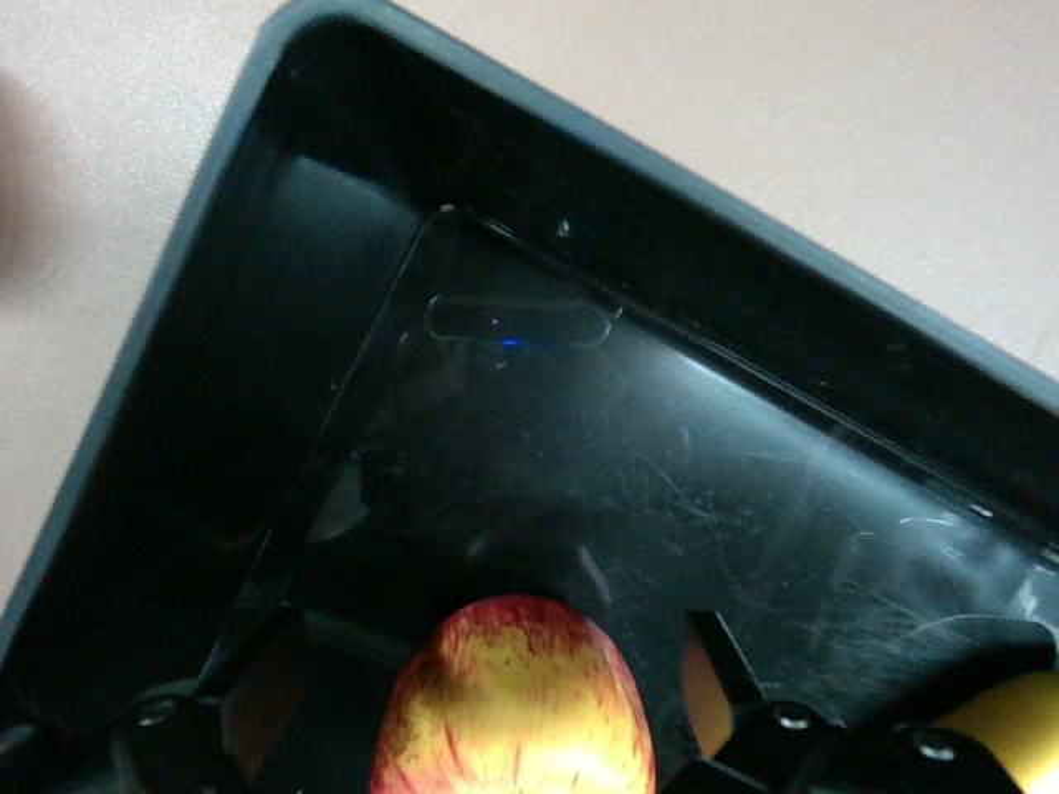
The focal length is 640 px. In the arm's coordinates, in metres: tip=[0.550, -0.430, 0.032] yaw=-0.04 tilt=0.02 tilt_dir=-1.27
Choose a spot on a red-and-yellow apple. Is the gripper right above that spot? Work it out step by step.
Red-and-yellow apple: pixel (513, 703)
Where the gripper would land: (494, 646)
Error right in the picture ≈ 0.006 m
Error up in the picture ≈ 0.004 m
Picture right, in the arm's axes = (cos(yaw), sin(yaw)) = (cos(-0.04), sin(-0.04)) = (0.999, -0.040)
Picture up, in the arm's axes = (-sin(yaw), cos(yaw)) = (0.040, 0.999)
Move = error right × picture right + error up × picture up = 0.006 × (0.999, -0.040) + 0.004 × (0.040, 0.999) = (0.006, 0.004) m
Goal = tip + move = (0.550, -0.430) + (0.006, 0.004) = (0.556, -0.426) m
Length of the move = √(0.006² + 0.004²) = 0.007 m
Lined up (within 0.02 m)? 0.007 < 0.02, so yes
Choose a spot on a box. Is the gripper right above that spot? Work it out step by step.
Box: pixel (199, 348)
Where the gripper would land: (494, 646)
Error right in the picture ≈ -0.041 m
Error up in the picture ≈ 0.078 m
Picture right, in the arm's axes = (cos(yaw), sin(yaw)) = (cos(-0.04), sin(-0.04)) = (0.999, -0.040)
Picture up, in the arm's axes = (-sin(yaw), cos(yaw)) = (0.040, 0.999)
Move = error right × picture right + error up × picture up = -0.041 × (0.999, -0.040) + 0.078 × (0.040, 0.999) = (-0.038, 0.080) m
Goal = tip + move = (0.550, -0.430) + (-0.038, 0.080) = (0.512, -0.350) m
Length of the move = √((-0.038)² + 0.080²) = 0.089 m
Lined up (within 0.02 m)? 0.089 ≥ 0.02, so no
